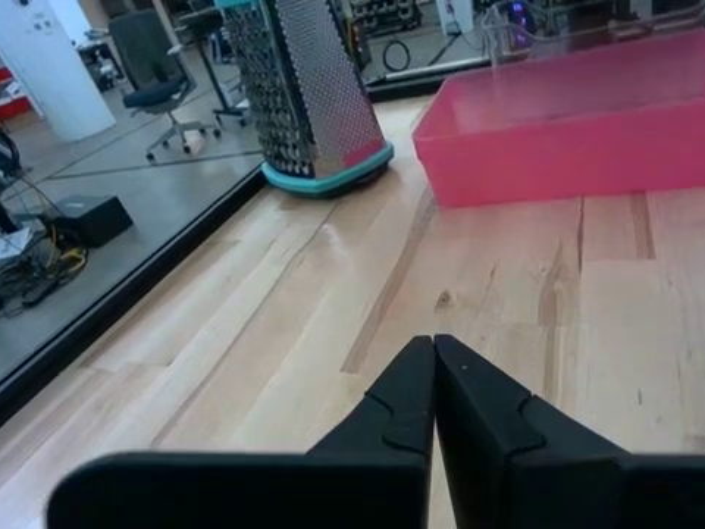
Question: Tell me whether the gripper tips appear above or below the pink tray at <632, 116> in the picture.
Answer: Below

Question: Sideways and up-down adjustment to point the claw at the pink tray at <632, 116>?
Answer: 0.153 m right / 0.043 m up

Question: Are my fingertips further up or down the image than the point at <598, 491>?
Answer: Up

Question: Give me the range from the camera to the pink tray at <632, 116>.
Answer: About 0.321 m

